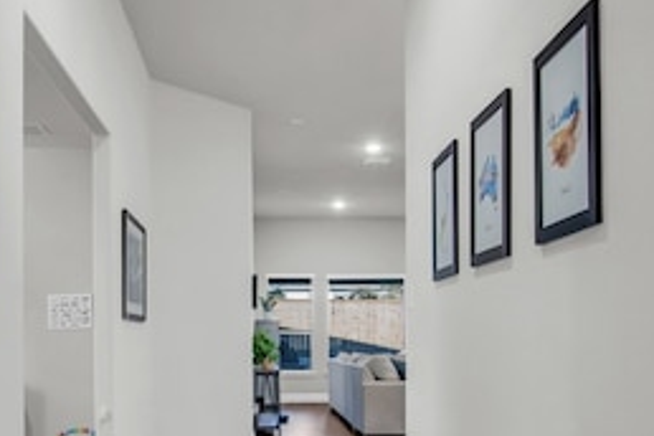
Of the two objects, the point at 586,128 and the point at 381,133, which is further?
the point at 381,133

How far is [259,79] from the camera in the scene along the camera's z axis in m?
5.34

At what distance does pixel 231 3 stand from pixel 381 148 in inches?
133

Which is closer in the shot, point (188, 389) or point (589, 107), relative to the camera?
point (589, 107)

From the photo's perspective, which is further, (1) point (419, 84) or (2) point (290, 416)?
(2) point (290, 416)

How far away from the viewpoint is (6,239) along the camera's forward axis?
2.13m

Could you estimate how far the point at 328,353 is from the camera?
1090 cm

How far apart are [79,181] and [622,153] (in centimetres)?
440

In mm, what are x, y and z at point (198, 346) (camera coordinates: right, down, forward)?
(-1031, 1036, 5200)

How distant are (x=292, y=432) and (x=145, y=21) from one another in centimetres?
470

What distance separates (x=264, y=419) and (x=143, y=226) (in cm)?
282

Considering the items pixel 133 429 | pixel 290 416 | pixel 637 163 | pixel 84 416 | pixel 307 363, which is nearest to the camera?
pixel 637 163

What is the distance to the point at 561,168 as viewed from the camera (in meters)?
1.82

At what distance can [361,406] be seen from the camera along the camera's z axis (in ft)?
22.3

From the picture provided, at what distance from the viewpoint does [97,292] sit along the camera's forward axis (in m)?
3.72

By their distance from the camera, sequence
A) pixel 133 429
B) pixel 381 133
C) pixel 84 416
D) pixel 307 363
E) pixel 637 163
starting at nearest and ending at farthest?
pixel 637 163, pixel 133 429, pixel 84 416, pixel 381 133, pixel 307 363

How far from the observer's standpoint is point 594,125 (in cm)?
166

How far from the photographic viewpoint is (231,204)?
5.62 meters

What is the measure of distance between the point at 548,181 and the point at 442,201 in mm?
984

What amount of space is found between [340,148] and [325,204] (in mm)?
2871

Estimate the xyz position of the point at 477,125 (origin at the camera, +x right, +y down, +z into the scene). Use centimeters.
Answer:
(49, -29, 243)

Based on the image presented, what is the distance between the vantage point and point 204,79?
5310mm

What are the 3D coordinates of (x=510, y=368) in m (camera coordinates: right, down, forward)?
(0.55, 0.47, 2.07)
